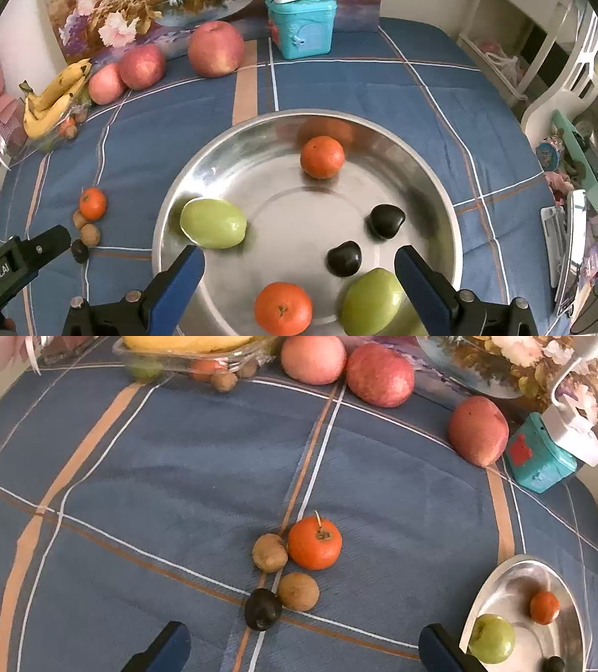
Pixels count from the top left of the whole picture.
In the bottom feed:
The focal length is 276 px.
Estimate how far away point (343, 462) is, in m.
0.23
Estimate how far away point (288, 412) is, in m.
0.24
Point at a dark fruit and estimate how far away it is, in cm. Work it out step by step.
Location: (262, 608)
Edges: (246, 600), (278, 621)
Span in the image = sqrt((278 - 246)^2 + (621 - 600)^2) = 38 px
Real span ≈ 2.3 cm
Depth = focal length * real span / span in the image = 276 * 2.3 / 38 = 16.7 cm
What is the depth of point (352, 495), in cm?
22.0
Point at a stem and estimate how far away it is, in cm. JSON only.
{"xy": [318, 520], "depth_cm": 17.8}
